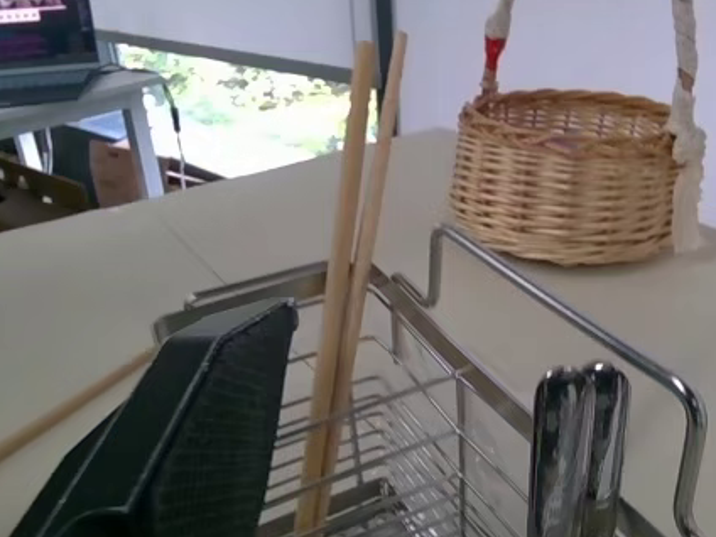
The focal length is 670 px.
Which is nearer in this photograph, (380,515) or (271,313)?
(271,313)

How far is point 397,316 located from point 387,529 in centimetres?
10.8

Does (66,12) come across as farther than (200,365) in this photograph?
Yes

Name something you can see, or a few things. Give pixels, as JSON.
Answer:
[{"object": "metal spoon", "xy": [573, 504]}]

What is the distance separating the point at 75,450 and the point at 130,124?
1414 millimetres

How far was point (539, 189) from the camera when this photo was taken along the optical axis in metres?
0.49

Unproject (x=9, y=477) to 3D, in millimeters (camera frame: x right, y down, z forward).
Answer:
(-180, 109, 359)

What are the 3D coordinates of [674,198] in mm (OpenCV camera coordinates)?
(257, -57, 519)

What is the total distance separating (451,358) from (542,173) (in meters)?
0.30

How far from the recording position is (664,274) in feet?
1.64

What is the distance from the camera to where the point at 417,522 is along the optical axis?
29.9 centimetres

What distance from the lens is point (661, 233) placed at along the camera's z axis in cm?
52.3

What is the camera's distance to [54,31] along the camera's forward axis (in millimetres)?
1363

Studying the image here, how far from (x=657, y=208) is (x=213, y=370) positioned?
51.7cm

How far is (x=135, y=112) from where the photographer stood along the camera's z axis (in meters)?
1.37

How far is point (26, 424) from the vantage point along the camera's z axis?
0.40 meters

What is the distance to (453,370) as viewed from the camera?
0.22m

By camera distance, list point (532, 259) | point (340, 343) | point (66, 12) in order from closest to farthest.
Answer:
point (340, 343) → point (532, 259) → point (66, 12)
